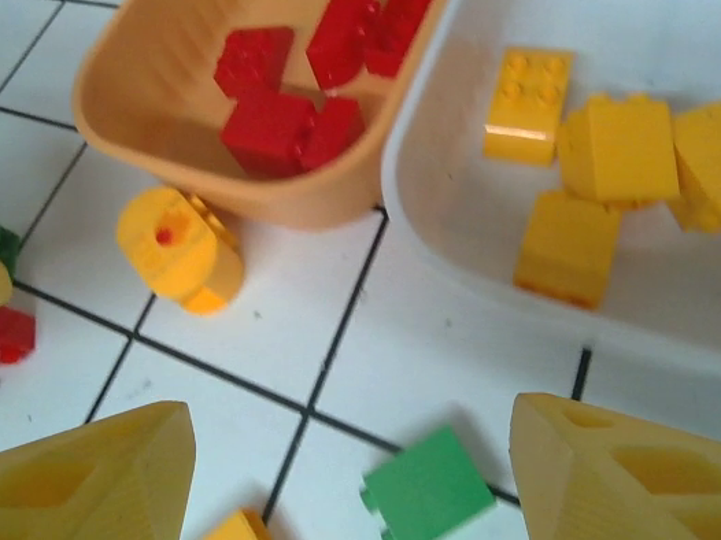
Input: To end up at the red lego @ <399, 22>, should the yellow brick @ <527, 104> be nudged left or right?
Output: Left.
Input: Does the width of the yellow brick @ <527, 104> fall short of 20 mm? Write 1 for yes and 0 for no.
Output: 0
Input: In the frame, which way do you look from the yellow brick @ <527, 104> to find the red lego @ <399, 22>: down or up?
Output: Up.
